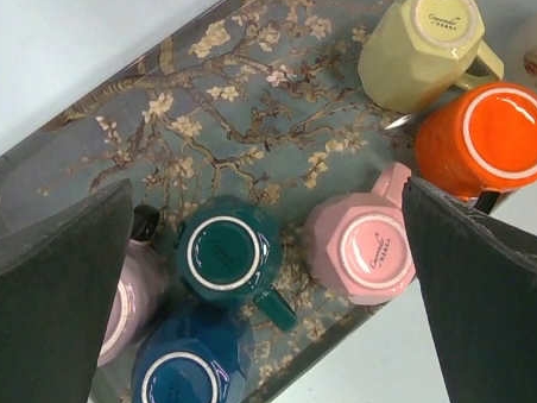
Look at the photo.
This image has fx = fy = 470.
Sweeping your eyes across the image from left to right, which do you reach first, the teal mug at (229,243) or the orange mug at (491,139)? the teal mug
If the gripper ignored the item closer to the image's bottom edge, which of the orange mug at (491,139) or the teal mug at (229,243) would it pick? the orange mug
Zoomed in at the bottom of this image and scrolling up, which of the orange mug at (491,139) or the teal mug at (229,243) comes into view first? the teal mug
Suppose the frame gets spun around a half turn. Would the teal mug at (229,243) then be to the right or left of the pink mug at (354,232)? right
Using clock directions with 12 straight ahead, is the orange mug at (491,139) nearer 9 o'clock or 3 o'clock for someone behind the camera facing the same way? 3 o'clock
